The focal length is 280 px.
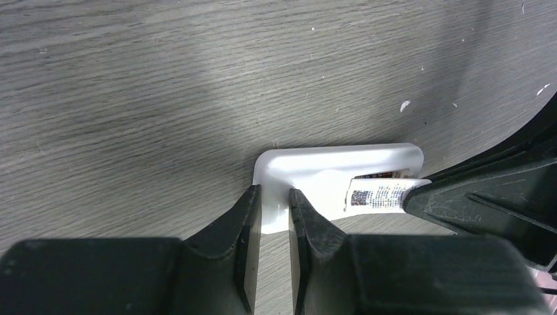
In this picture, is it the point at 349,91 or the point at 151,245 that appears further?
the point at 349,91

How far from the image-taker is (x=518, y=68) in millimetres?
266

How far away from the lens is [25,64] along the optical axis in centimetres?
9.5

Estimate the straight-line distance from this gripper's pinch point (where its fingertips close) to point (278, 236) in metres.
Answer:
0.05

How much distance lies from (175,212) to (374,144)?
0.458 ft

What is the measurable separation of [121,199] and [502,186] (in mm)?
201

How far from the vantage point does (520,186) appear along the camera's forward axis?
15.7cm

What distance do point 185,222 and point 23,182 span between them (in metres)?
0.07

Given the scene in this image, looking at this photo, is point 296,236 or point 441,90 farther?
point 441,90

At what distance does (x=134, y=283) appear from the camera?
0.03m

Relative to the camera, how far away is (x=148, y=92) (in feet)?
0.38

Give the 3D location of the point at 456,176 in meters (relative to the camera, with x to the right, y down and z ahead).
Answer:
(0.110, 0.012, 0.173)

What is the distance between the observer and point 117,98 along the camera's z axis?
4.40 inches

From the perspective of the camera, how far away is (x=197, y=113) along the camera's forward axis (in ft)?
0.43

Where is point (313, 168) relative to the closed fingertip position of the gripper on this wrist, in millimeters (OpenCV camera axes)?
(23, -13, 8)

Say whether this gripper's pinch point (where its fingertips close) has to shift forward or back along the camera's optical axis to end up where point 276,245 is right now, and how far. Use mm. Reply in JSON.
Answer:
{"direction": "forward", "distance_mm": 41}

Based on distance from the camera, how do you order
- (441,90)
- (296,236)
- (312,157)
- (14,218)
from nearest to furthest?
1. (296,236)
2. (14,218)
3. (312,157)
4. (441,90)

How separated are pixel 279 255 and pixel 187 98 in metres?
0.12

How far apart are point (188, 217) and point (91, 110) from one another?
0.07m

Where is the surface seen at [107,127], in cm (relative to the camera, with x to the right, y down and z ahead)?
(-6.9, -1.2, 11.4)

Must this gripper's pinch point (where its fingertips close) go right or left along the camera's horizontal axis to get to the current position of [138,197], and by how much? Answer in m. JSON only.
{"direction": "left", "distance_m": 0.062}

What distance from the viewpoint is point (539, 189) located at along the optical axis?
15.5cm

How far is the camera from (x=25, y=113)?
0.326 feet

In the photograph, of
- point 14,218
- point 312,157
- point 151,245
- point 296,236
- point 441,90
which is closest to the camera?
point 151,245

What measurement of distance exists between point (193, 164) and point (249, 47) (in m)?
0.06

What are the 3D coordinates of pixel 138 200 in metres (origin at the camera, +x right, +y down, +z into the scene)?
(-0.065, 0.020, 0.131)
